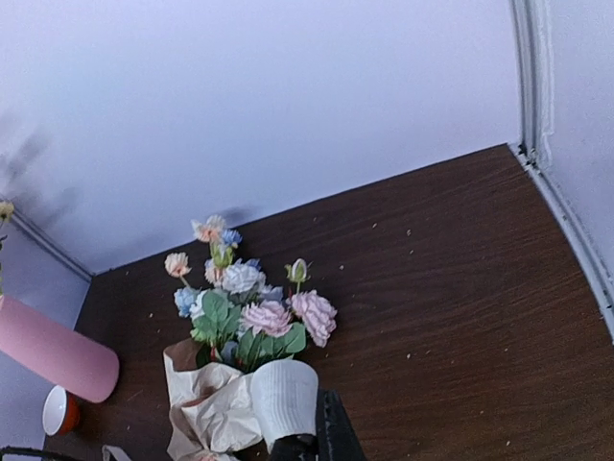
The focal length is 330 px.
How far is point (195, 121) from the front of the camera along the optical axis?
19.57 inches

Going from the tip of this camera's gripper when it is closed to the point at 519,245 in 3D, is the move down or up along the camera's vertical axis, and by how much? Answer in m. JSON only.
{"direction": "up", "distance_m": 0.032}

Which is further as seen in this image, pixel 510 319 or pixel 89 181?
pixel 89 181

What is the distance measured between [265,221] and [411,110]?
1.109ft

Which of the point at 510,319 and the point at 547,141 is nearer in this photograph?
the point at 510,319

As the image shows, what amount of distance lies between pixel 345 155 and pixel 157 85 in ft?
1.10

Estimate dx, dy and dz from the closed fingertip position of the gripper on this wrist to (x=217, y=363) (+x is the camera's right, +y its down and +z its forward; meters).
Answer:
(-0.113, 0.106, 0.262)

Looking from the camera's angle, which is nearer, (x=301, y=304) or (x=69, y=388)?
(x=301, y=304)

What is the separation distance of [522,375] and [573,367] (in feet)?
0.21

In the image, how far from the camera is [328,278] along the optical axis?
480 mm

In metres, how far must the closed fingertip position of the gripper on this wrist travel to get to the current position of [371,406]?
0.30

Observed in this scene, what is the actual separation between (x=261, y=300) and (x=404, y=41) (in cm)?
41.2

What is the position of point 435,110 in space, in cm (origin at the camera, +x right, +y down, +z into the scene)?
(19.7, -18.6, 46.9)

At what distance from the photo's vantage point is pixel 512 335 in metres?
0.31

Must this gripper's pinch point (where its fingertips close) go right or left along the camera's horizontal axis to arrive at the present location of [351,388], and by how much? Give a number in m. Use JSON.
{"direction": "right", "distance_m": 0.047}

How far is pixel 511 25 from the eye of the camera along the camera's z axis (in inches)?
13.73

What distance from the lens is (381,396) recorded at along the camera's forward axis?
339mm

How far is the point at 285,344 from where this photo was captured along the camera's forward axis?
0.38m

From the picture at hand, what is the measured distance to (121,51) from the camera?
397 millimetres

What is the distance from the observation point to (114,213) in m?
0.66

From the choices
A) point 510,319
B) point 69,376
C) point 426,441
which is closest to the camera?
point 426,441

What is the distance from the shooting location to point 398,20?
0.37m

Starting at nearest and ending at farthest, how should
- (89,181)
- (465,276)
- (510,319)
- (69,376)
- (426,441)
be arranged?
1. (426,441)
2. (510,319)
3. (465,276)
4. (69,376)
5. (89,181)

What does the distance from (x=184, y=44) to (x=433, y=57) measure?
1.191ft

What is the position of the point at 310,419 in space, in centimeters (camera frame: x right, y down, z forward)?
(0.0, 4.9, 7.3)

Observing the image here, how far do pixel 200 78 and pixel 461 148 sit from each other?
44.8 centimetres

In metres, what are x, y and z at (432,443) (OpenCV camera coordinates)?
(0.130, 0.230, 0.280)
